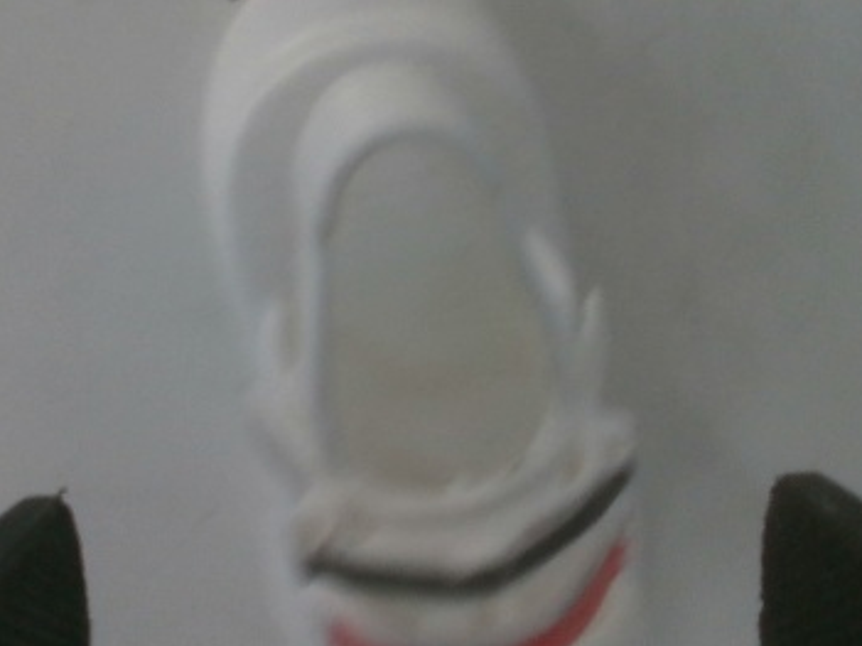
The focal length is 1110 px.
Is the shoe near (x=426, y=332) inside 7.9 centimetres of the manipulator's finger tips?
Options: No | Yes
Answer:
Yes
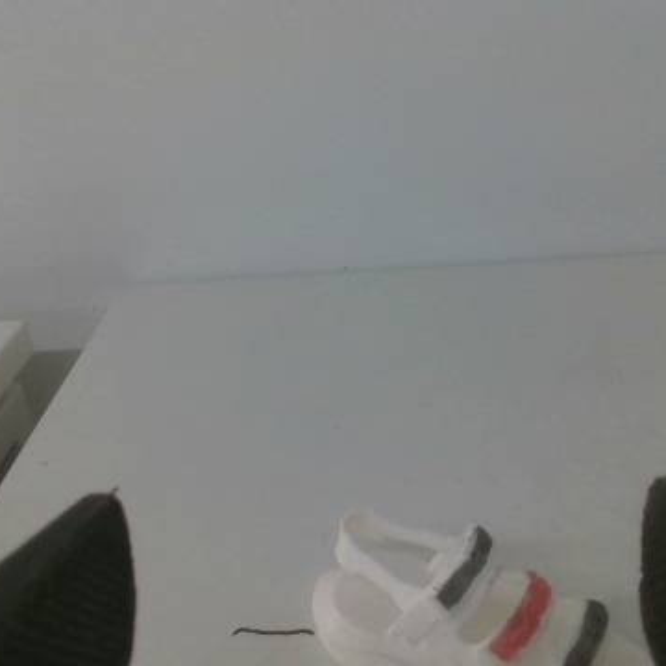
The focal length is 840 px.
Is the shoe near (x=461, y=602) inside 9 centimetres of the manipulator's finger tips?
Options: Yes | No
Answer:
No
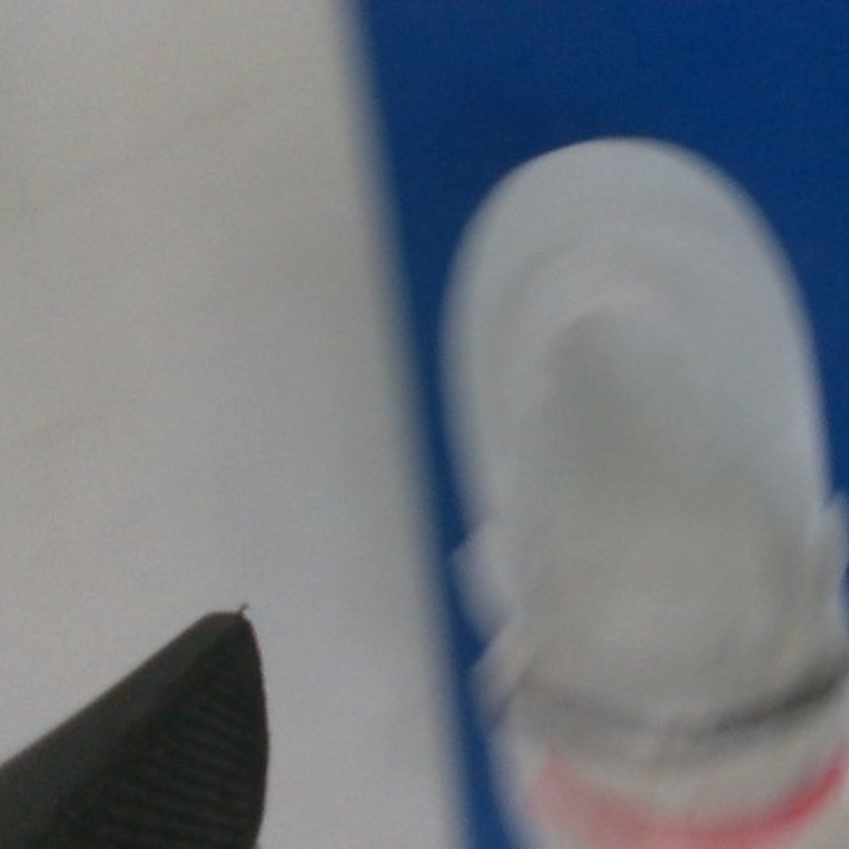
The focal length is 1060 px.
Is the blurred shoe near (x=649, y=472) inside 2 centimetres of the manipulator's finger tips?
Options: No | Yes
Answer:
No
